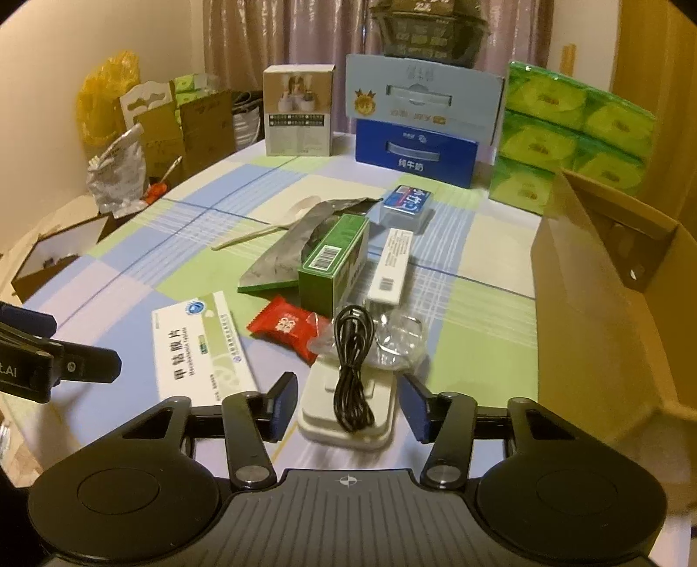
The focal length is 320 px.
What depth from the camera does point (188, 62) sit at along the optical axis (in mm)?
1413

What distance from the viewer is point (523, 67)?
33.9 cm

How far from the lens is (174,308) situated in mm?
259

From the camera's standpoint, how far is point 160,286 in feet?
1.04

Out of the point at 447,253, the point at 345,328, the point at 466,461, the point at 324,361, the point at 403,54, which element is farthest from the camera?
the point at 403,54

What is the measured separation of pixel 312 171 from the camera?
550 millimetres

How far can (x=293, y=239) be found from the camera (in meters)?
0.30

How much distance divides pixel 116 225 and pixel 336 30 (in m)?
1.27

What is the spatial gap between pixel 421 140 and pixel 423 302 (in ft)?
1.13

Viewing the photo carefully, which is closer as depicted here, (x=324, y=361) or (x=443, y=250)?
(x=324, y=361)

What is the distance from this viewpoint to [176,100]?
1.16m

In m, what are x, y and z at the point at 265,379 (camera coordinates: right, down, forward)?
(-0.064, 0.060, 0.243)

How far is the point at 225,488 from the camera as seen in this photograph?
53 millimetres

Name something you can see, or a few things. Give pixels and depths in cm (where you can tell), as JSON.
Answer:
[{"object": "black cable", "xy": [353, 367]}, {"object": "green box", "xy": [338, 262], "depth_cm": 26.6}, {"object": "red candy packet", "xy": [285, 325], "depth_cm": 25.9}, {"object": "open cardboard box", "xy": [610, 279], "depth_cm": 15.1}, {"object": "white medicine box", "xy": [198, 345], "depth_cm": 23.0}, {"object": "white carton", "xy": [301, 111], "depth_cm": 53.8}]

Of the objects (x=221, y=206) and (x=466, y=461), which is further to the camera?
(x=221, y=206)

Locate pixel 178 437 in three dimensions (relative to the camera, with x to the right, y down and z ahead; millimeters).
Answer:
(-40, 32, 65)

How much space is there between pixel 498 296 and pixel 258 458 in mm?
323

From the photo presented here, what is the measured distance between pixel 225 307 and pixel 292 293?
7.3 centimetres
